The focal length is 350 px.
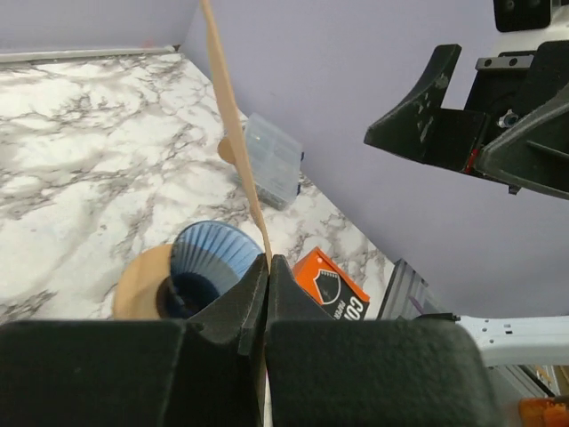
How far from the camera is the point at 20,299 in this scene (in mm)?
353

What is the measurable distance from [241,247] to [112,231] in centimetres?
24.4

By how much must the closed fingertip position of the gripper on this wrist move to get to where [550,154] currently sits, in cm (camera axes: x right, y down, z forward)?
(16.8, -5.8, 6.1)

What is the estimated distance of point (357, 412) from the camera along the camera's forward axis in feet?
0.093

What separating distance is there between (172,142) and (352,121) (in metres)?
0.376

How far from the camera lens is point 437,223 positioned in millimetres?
760

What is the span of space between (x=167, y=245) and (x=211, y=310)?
9.88 inches

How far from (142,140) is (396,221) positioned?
0.556 m

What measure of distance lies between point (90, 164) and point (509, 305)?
0.868 meters

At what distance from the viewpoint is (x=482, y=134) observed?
0.275 metres

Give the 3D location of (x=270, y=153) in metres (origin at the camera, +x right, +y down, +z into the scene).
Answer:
(-0.034, -0.130, 0.708)

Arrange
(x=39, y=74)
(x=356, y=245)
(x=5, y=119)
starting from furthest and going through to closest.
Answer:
(x=356, y=245), (x=39, y=74), (x=5, y=119)

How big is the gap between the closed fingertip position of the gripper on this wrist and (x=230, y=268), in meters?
0.168

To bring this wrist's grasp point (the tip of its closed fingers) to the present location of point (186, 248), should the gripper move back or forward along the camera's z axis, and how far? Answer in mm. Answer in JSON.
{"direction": "forward", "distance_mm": 124}

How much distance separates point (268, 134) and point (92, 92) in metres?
0.331

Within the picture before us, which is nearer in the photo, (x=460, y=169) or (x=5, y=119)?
(x=460, y=169)

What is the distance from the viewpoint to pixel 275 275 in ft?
0.374

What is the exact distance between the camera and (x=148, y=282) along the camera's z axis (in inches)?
11.40

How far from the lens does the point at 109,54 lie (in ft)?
2.161

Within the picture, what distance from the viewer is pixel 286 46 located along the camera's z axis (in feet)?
2.433

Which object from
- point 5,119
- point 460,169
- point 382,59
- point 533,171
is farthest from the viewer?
point 382,59

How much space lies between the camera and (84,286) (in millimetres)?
396

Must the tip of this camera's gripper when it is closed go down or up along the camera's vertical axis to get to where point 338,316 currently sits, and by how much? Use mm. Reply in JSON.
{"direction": "down", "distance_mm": 131}

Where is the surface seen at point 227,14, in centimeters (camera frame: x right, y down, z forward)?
(-13.4, -45.1, 76.8)

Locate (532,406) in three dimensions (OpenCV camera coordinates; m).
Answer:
(0.536, 0.413, 0.756)

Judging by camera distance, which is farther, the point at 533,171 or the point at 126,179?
the point at 126,179

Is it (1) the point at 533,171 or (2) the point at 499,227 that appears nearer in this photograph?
(1) the point at 533,171
